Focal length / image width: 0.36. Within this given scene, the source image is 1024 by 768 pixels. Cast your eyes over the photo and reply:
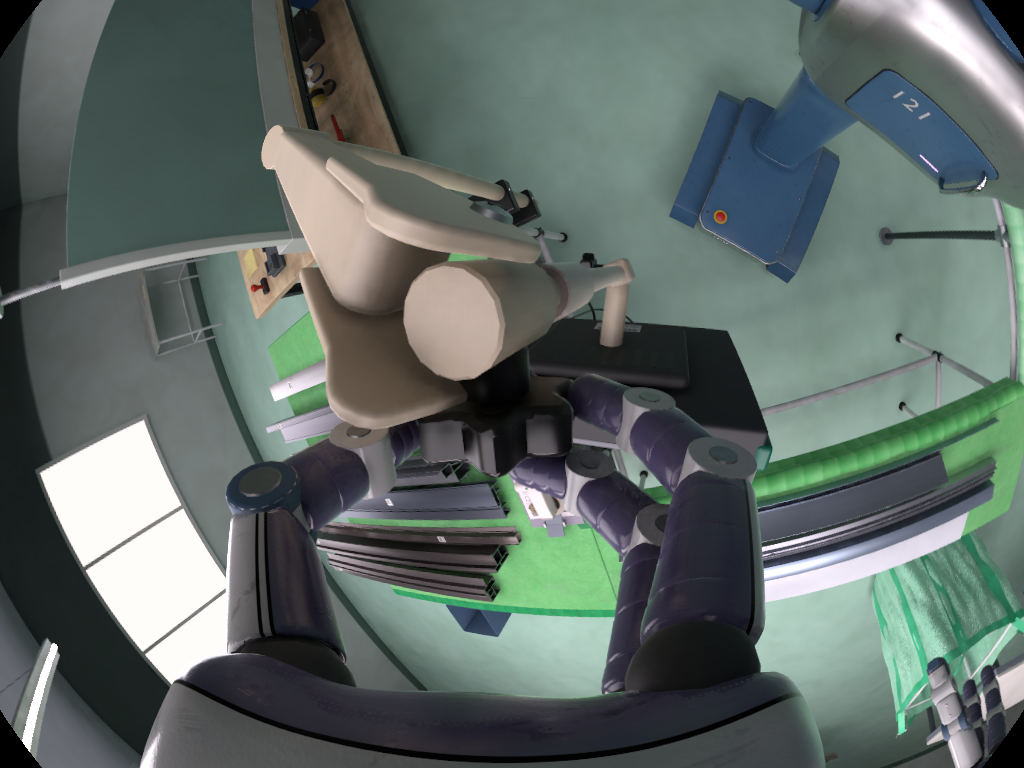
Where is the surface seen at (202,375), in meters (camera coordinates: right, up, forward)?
(-3.515, 0.097, 3.113)

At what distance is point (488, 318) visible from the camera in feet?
0.288

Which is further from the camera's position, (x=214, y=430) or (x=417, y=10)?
(x=214, y=430)

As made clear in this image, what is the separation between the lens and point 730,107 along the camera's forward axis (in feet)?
2.882

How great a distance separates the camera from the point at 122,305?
2270 mm

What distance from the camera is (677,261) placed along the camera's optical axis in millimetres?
1347

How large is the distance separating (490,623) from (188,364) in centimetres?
402.8

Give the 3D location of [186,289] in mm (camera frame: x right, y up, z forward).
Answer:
(-3864, 1122, 3024)

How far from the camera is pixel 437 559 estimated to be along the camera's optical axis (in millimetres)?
1118

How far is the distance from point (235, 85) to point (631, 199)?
1.561 metres

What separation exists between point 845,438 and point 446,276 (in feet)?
6.465

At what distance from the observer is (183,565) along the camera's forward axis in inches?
91.21

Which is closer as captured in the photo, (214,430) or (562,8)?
(562,8)

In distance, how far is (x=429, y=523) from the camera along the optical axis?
1.179 metres

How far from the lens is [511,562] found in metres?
1.080

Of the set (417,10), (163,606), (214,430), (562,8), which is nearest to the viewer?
(562,8)

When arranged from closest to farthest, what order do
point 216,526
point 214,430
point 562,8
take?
point 562,8
point 216,526
point 214,430

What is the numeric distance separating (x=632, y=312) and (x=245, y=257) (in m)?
1.681

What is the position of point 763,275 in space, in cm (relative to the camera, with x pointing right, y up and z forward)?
(102.9, 44.4, 120.7)

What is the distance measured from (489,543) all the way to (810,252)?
5.428 feet

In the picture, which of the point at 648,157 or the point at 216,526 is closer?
the point at 648,157

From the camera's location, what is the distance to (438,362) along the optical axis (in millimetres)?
98

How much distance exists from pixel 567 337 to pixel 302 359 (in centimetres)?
113.2
